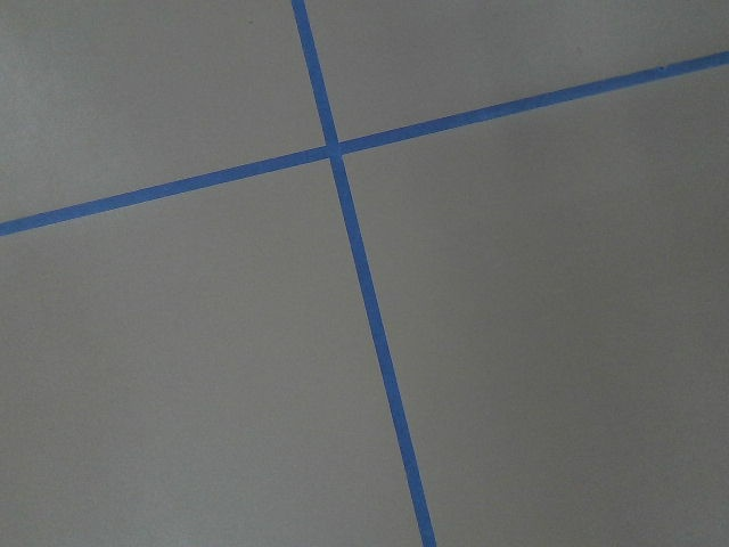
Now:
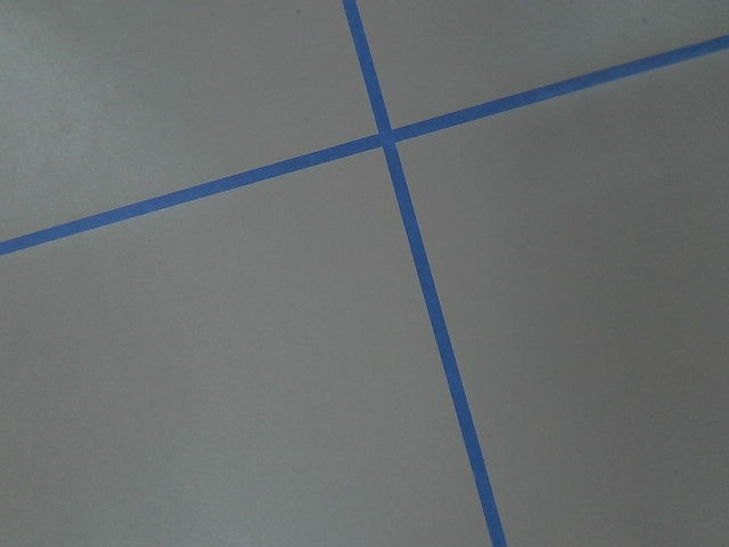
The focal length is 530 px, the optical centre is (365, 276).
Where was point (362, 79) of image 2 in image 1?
[311, 91]
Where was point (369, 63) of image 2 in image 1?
[319, 76]
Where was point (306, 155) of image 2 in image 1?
[255, 163]
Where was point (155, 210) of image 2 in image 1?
[101, 211]
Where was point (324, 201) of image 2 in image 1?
[270, 208]
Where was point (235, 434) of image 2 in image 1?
[176, 434]
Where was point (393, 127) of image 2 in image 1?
[340, 139]
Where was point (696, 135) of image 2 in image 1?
[622, 160]
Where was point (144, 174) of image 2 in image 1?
[91, 175]
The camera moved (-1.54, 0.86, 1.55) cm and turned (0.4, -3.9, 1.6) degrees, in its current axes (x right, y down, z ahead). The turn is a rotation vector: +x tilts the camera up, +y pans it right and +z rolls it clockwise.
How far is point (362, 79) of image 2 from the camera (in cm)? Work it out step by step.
Same point in image 1: (311, 91)
Lens distortion: small
With the camera's turn undone = (311, 91) rotated by (-0.4, 3.9, -1.6) degrees = (342, 97)
Disparity in x = 342 − 362 = -20 px
Pixels from centre = 342 − 365 = -23 px
Depth = (focal length × move right − pixels from centre × move ahead) ÷ disparity = (530 × (-1.54) − (-23) × 1.55) ÷ (-20) = (-816.2 − (-35.65)) ÷ (-20) = -780.55 ÷ (-20) = 39.0 cm
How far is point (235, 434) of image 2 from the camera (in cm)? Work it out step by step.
Same point in image 1: (176, 434)
Lens distortion: small
With the camera's turn undone = (176, 434) rotated by (-0.4, 3.9, -1.6) degrees = (220, 439)
Disparity in x = 220 − 235 = -15 px
Pixels from centre = 220 − 365 = -145 px
Depth = (focal length × move right − pixels from centre × move ahead) ÷ disparity = (530 × (-1.54) − (-145) × 1.55) ÷ (-15) = (-816.2 − (-224.75)) ÷ (-15) = -591.45 ÷ (-15) = 39.4 cm
